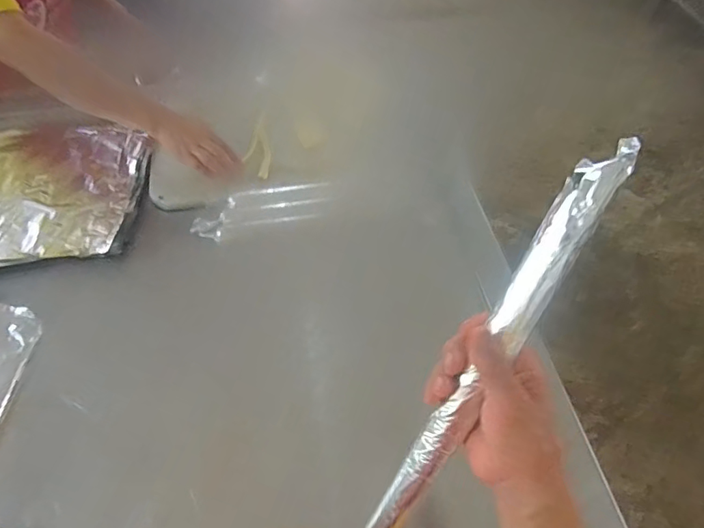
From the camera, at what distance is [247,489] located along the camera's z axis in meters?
0.709

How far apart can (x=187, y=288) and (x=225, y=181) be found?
201 mm

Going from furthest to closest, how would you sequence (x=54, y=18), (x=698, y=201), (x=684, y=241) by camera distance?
(x=698, y=201) → (x=684, y=241) → (x=54, y=18)

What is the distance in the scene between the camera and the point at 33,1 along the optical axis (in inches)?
37.93

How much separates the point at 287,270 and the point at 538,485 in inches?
20.90

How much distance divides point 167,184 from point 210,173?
76 millimetres

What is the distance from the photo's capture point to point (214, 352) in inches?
29.16

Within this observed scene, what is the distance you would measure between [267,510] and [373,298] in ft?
1.186

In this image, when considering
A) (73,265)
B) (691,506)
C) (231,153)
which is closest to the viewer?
(73,265)

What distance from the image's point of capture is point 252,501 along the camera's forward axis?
706mm

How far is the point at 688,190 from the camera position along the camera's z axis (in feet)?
7.177

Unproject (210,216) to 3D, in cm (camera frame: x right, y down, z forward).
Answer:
(-23.1, -7.5, 82.7)

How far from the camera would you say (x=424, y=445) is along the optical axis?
41.2cm

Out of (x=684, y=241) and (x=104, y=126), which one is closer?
(x=104, y=126)

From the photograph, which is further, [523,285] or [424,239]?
[424,239]

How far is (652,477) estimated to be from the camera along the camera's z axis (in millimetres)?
1427

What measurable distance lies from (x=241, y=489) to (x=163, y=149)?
1.837 ft

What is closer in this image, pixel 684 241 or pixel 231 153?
pixel 231 153

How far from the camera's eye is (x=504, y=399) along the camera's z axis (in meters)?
0.362

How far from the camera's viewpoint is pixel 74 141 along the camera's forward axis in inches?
37.42

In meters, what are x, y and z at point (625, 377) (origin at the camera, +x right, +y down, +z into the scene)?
(0.912, 0.381, 1.653)

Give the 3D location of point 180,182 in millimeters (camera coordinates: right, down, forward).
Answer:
(-284, -134, 845)

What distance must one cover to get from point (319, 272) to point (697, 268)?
1649 millimetres
